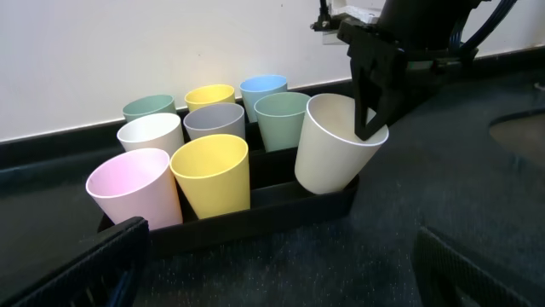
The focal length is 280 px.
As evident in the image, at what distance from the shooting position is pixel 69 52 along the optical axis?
1.450 feet

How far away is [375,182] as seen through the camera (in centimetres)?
34.5

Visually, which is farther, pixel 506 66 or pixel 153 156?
pixel 506 66

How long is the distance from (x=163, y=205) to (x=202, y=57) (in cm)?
30.2

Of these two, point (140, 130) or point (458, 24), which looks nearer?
point (458, 24)

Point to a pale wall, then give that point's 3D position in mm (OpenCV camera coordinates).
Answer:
[128, 51], at (-230, -171, 456)

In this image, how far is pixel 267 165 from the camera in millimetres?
348

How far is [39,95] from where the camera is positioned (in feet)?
1.537

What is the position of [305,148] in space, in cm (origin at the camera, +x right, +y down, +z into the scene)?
(3.7, -0.5, 26.6)

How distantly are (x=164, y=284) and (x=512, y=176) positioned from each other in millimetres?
401

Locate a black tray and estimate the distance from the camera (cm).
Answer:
(255, 217), 28.0 cm

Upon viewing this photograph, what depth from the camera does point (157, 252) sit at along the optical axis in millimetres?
280

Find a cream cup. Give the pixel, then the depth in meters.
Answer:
[332,145], 0.240 meters

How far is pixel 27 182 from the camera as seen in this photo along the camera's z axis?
0.451 m

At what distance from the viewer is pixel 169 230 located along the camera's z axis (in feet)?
0.878

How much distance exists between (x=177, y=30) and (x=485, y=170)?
0.487 meters

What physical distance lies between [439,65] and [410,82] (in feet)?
0.067

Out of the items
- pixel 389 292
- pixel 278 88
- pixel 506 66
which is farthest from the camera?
pixel 506 66

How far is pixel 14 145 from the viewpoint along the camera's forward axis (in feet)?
1.614

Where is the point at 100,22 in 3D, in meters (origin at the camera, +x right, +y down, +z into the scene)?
(-0.259, -0.206, 0.429)
